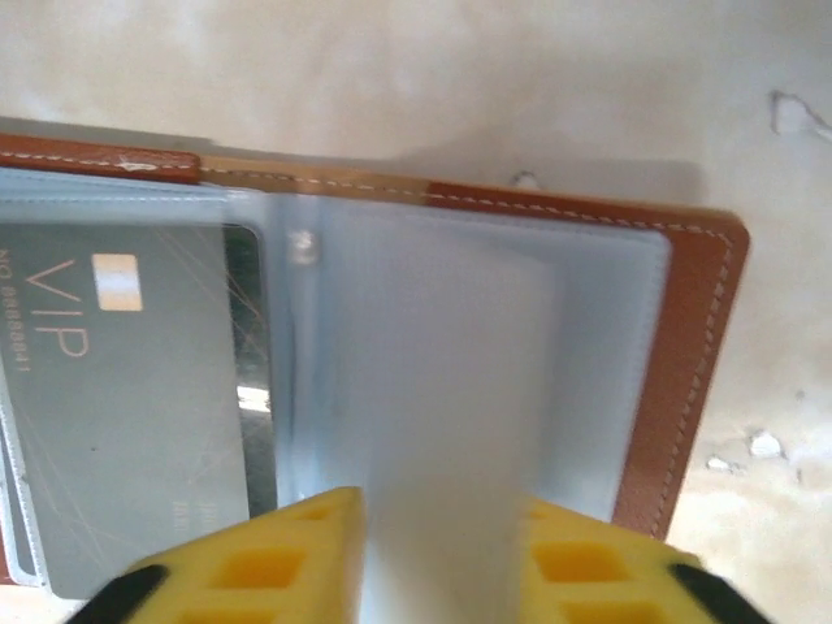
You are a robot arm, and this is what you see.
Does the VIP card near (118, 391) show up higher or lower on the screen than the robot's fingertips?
The VIP card near (118, 391) is higher in the photo.
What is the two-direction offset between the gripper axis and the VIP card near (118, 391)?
I'd say 6.1 cm to the left and 1.4 cm up.
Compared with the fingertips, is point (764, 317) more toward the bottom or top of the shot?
Point (764, 317) is closer to the top edge than the fingertips.
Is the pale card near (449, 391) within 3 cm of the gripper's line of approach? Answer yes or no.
Yes.
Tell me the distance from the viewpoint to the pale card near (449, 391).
The depth is 10.6 cm.
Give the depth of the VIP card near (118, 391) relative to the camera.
10.3 cm or so.
